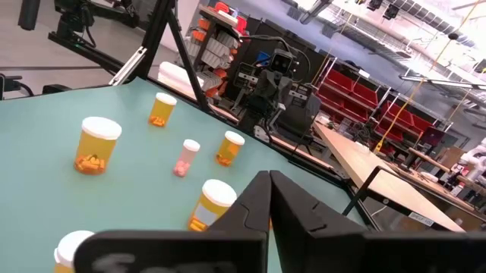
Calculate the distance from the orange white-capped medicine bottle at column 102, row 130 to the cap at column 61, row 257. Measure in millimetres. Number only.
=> 171
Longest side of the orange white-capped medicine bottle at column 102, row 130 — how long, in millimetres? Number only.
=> 75
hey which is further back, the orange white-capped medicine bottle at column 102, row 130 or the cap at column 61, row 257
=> orange white-capped medicine bottle
